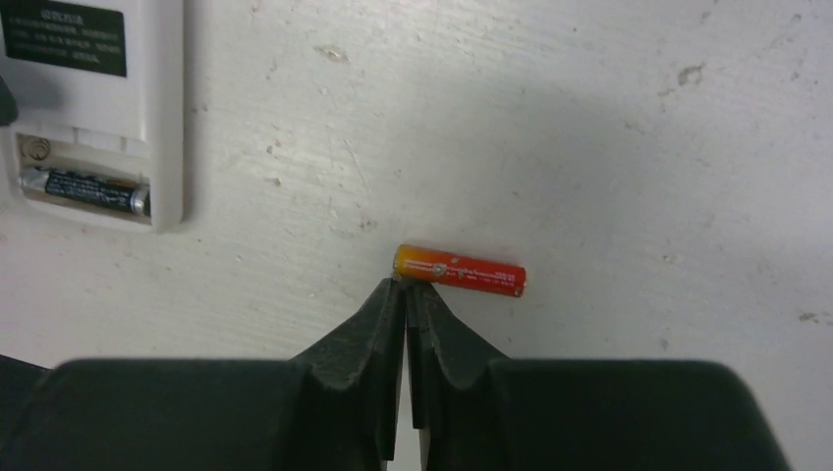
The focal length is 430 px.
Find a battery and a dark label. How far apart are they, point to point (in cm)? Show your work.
Battery: pixel (441, 267), depth: about 13.9 cm
Dark label: pixel (79, 186), depth: about 13.7 cm
Offset in the image plane: about 12.1 cm
Depth offset = 13.9 - 13.7 = 0.2 cm
Straight-line distance = sqrt(offset in the image plane^2 + depth offset^2) = sqrt(12.1^2 + 0.2^2) = 12.1 cm
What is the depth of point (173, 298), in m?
0.165
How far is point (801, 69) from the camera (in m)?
0.115
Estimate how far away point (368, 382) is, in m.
0.071
